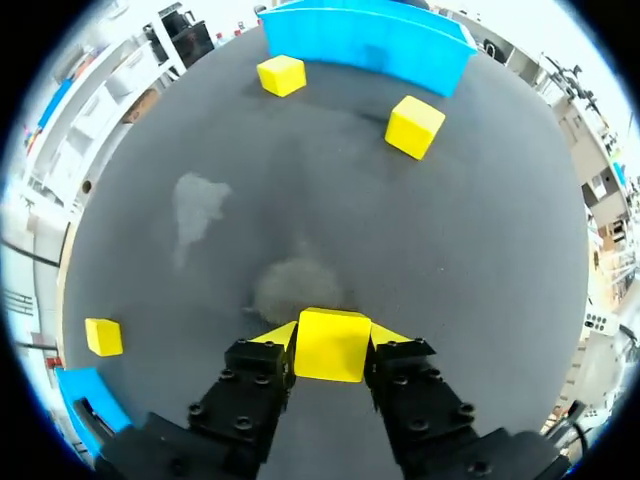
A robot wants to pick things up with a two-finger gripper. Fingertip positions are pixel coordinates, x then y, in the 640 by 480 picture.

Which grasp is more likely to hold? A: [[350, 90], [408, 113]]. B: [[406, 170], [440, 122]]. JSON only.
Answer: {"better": "B", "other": "finger_hits_object"}

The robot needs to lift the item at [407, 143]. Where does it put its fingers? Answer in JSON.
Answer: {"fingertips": [[380, 117], [442, 153]]}

